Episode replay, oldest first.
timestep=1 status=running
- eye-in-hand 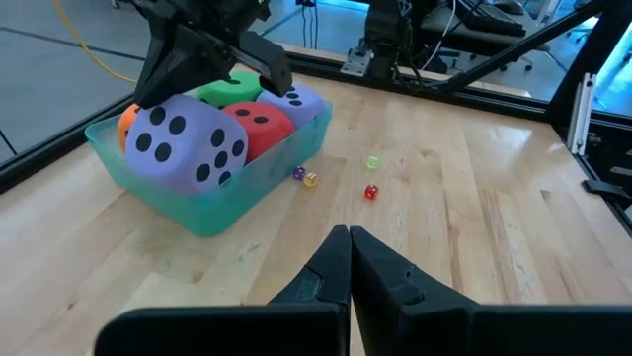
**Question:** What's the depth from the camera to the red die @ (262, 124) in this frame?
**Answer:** about 363 mm

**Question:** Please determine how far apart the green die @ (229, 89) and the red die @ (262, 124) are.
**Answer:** about 90 mm

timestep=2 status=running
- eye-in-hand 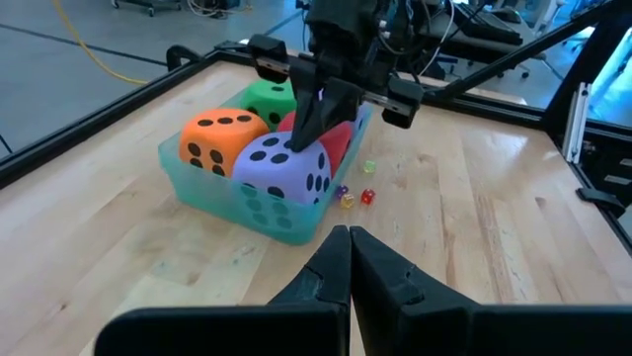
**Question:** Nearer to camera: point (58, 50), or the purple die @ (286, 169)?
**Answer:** the purple die @ (286, 169)

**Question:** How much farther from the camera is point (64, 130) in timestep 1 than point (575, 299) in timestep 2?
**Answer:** 98 mm

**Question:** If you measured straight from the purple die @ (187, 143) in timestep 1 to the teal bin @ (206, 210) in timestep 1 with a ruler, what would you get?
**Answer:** about 65 mm

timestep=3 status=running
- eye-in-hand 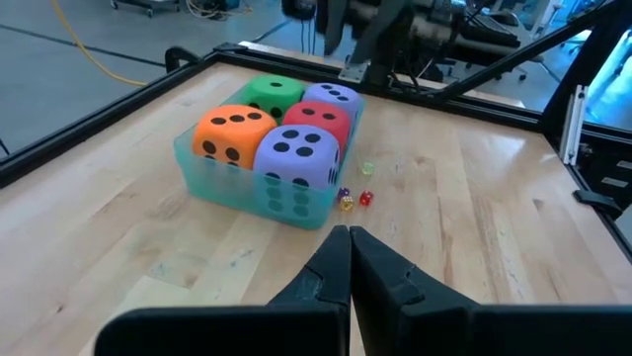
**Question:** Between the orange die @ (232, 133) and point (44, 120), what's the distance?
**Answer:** about 2259 mm

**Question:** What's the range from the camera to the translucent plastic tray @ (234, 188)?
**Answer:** about 348 mm

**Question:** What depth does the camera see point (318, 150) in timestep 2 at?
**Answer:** about 331 mm

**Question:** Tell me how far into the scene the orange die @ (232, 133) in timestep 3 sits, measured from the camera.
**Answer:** about 345 mm

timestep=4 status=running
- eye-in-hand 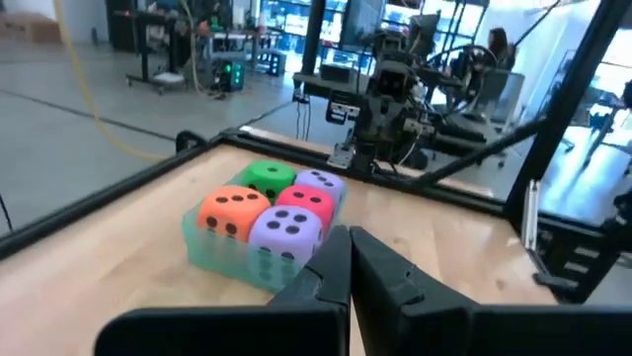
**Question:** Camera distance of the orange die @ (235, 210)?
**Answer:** about 415 mm

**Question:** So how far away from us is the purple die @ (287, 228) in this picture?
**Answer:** about 391 mm

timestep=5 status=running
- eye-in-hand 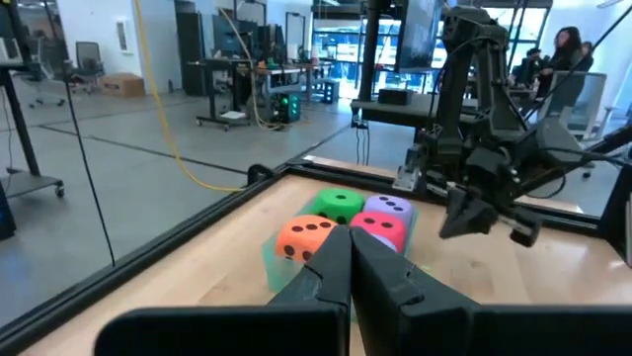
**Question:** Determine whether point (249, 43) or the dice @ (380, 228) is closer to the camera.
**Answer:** the dice @ (380, 228)

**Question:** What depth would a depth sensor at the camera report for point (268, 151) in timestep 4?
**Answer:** about 813 mm

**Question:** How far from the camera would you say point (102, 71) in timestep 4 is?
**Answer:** about 4653 mm

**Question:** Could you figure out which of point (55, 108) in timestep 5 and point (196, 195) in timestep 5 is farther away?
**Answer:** point (55, 108) in timestep 5

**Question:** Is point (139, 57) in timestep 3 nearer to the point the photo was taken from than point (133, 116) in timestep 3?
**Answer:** nope

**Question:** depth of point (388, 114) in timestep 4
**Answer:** about 486 mm

